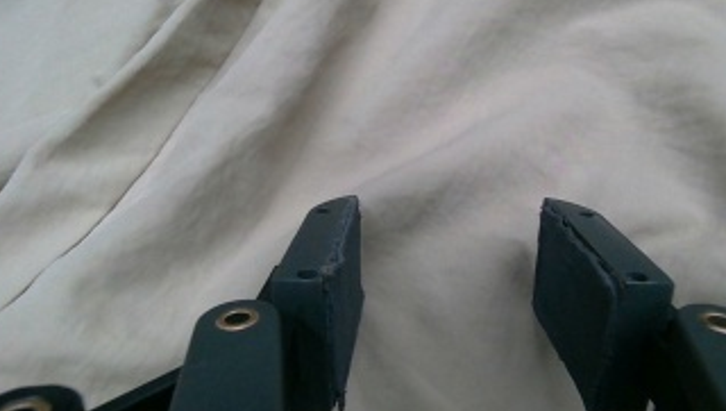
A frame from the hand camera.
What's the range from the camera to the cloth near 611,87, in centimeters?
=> 14.7 cm.
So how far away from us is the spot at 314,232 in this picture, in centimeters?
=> 9.0 cm.
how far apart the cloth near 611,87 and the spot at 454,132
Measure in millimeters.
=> 52 mm.
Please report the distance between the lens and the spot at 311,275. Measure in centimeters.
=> 7.7 cm.
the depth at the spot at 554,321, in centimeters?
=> 9.1 cm.
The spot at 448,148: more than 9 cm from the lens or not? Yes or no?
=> Yes.
